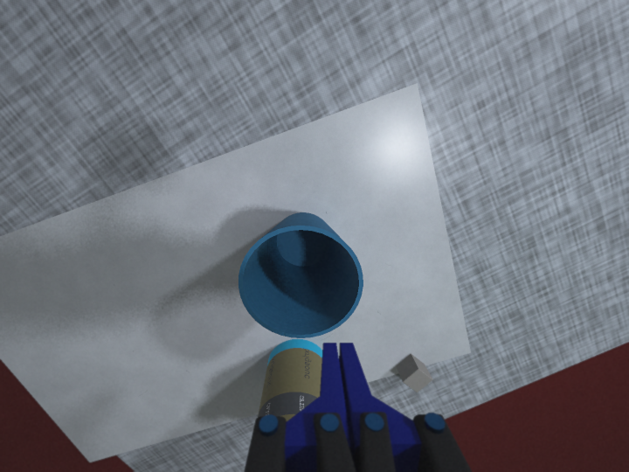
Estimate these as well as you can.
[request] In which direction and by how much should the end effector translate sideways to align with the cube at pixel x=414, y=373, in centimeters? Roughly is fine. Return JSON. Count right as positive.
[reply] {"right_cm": 11}
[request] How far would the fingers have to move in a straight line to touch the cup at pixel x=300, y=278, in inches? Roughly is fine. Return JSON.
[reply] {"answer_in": 6}
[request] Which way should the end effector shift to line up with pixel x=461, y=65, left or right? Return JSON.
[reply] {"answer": "right"}
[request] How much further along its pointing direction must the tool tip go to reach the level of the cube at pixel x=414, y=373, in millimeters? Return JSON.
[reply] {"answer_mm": 159}
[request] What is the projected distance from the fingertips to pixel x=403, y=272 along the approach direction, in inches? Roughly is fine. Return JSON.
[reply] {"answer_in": 7}
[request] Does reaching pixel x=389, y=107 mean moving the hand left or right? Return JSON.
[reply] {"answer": "right"}
